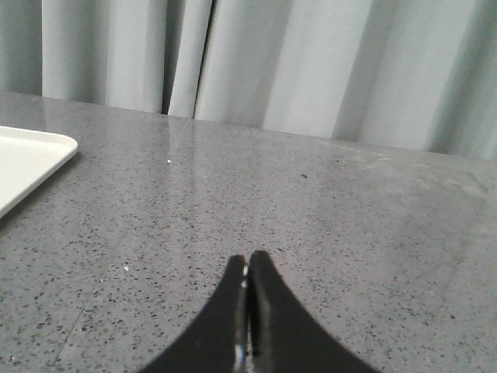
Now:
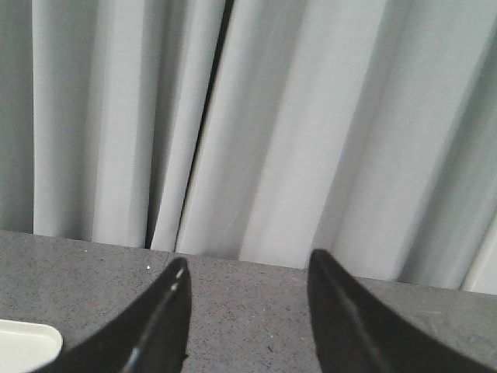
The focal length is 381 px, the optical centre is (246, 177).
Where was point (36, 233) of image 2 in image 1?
[44, 95]
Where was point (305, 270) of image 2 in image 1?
[333, 138]
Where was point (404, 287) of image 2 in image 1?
[440, 155]
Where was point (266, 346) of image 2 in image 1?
[300, 174]
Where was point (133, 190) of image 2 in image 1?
[148, 40]
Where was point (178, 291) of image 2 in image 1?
on the gripper
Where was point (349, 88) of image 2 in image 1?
out of view
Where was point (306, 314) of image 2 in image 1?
[339, 161]
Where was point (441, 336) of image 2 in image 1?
[488, 184]
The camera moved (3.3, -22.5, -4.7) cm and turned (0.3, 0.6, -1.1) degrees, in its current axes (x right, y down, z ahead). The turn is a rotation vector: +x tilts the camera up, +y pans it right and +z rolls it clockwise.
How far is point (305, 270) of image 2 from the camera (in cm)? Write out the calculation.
In image 1: (333, 138)
Lens distortion: small
With the camera's turn undone = (333, 138) rotated by (-0.3, -0.6, 1.1) degrees = (329, 142)
Parallax in y = 142 - 270 = -128 px
Pixels from centre = 142 - 177 = -35 px
Depth = (focal length × move down - pixels from centre × move ahead) / parallax = (381 × (-22.5) - (-35) × (-4.7)) / (-128) = (-8572.5 - 164.5) / (-128) = -8737 / (-128) = 68.3 cm
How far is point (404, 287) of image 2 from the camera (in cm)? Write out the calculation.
In image 1: (440, 155)
Lens distortion: small
With the camera's turn undone = (440, 155) rotated by (-0.3, -0.6, 1.1) degrees = (435, 161)
Parallax in y = 161 - 287 = -126 px
Pixels from centre = 161 - 177 = -16 px
Depth = (focal length × move down - pixels from centre × move ahead) / parallax = (381 × (-22.5) - (-16) × (-4.7)) / (-126) = (-8572.5 - 75.2) / (-126) = -8647.7 / (-126) = 68.6 cm
